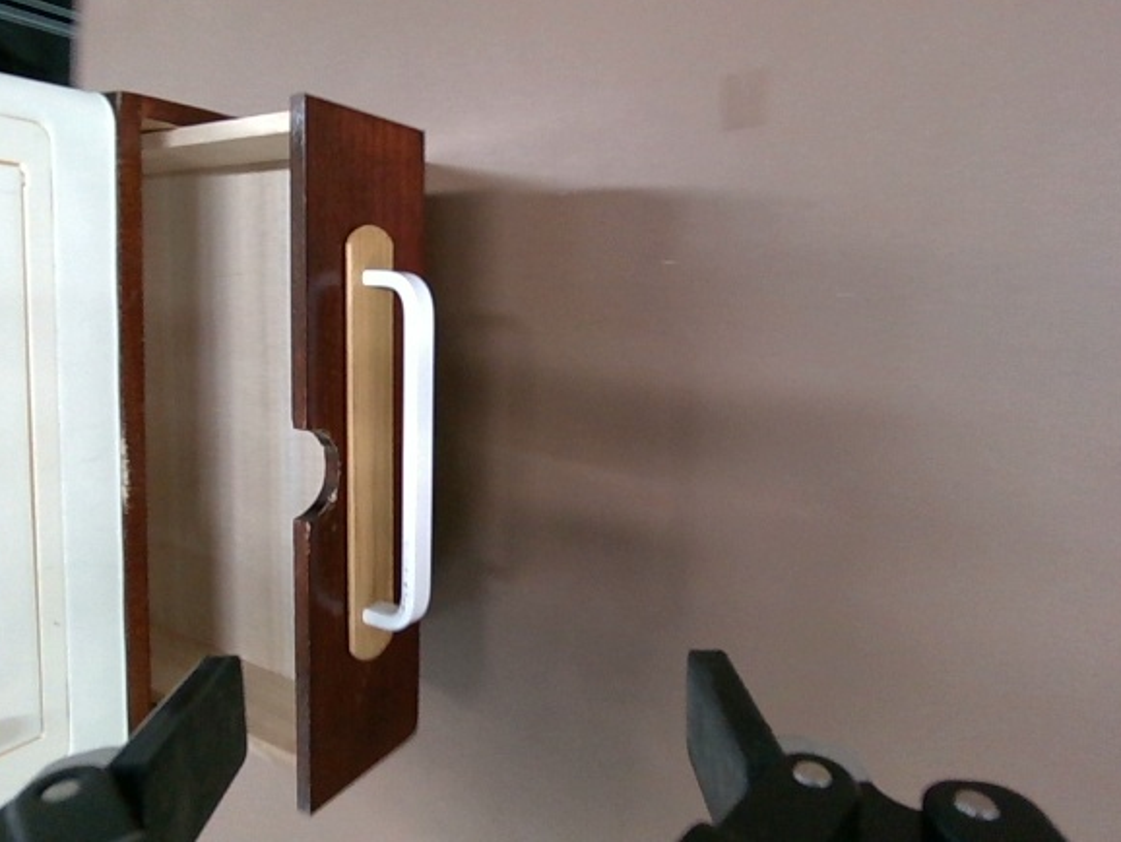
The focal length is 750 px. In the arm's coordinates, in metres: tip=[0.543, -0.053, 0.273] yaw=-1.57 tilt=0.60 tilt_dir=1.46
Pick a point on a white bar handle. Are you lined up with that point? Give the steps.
White bar handle: pixel (417, 433)
Spot straight below the gripper: (790, 438)
Error right in the picture ≈ -0.131 m
Error up in the picture ≈ 0.012 m
Picture right, in the arm's axes = (cos(yaw), sin(yaw)) = (cos(-1.57), sin(-1.57)) = (0.001, -1.000)
Picture up, in the arm's axes = (-sin(yaw), cos(yaw)) = (1.000, 0.001)
Move = error right * picture right + error up * picture up = -0.131 * (0.001, -1.000) + 0.012 * (1.000, 0.001) = (0.012, 0.131) m
Goal = tip + move = (0.543, -0.053) + (0.012, 0.131) = (0.555, 0.078) m
Length of the move = sqrt(0.012^2 + 0.131^2) = 0.132 m
Lined up (within 0.02 m)? 0.132 >= 0.02, so no
